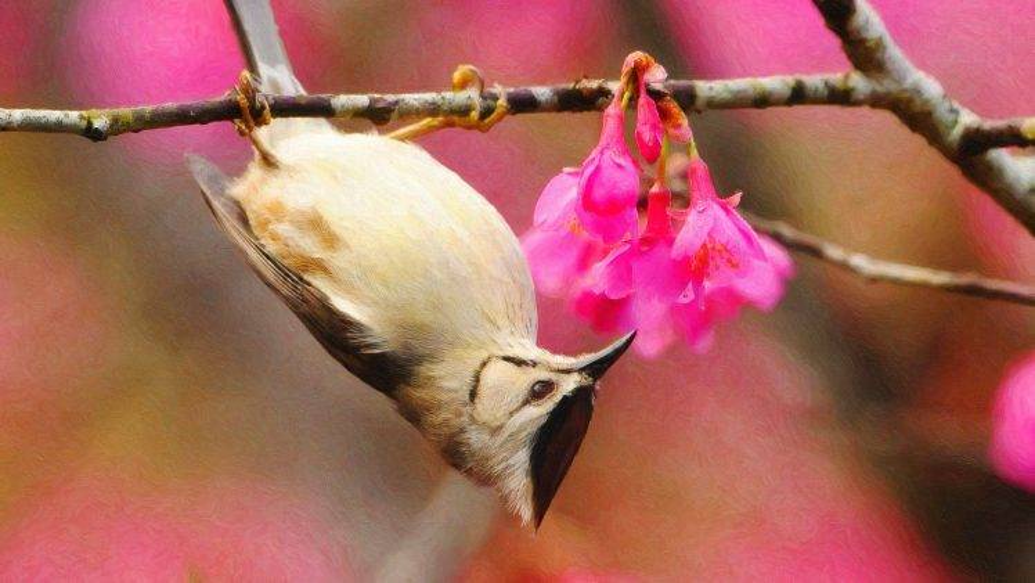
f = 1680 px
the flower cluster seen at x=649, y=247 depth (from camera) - 29.6 cm
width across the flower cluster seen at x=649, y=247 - 4.0 cm
